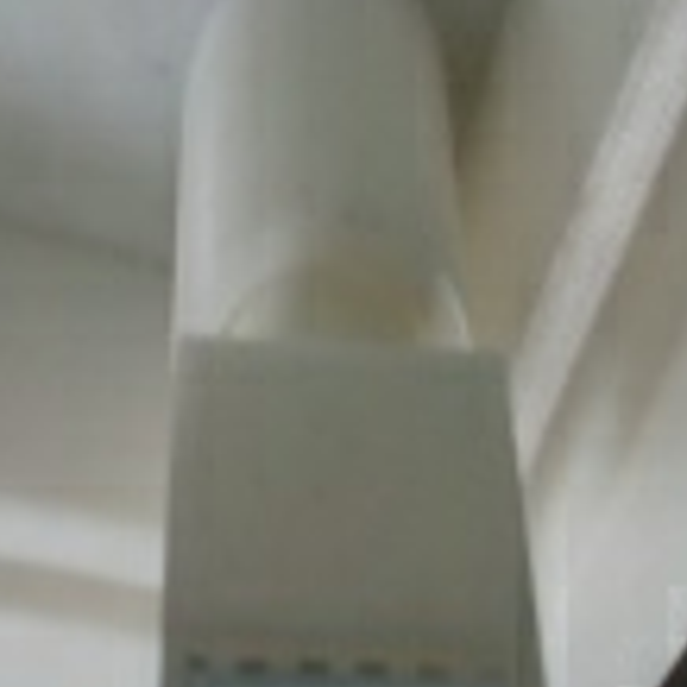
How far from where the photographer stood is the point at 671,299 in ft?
0.35

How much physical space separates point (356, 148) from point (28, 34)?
4.2 centimetres

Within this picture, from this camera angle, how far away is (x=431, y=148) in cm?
10.8

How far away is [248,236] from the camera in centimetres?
10.1

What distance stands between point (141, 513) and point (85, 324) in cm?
1.8

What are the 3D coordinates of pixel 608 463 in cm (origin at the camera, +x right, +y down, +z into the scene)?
(3.1, 0.8, 11.8)

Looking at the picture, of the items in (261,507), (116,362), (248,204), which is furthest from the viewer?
(116,362)

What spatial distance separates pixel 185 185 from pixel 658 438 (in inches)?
2.22

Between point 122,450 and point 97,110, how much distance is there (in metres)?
0.02

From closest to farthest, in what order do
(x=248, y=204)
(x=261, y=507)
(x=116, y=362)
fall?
1. (x=261, y=507)
2. (x=248, y=204)
3. (x=116, y=362)

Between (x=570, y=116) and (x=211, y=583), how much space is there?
0.168 ft

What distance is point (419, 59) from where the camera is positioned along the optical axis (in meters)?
0.11

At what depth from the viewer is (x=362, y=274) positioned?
99 millimetres

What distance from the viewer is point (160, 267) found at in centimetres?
13.4

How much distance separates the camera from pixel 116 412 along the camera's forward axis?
0.12 meters

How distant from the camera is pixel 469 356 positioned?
91 mm

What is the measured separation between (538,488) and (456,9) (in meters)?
0.03

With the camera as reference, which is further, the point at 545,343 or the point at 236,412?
the point at 545,343

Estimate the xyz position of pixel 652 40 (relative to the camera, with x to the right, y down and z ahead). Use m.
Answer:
(0.029, -0.016, 0.097)

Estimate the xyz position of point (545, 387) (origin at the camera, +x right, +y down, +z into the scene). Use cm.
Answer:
(2.3, 0.3, 11.5)

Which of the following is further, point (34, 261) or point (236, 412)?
point (34, 261)

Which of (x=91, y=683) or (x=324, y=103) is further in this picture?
(x=91, y=683)

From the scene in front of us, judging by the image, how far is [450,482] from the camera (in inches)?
3.37
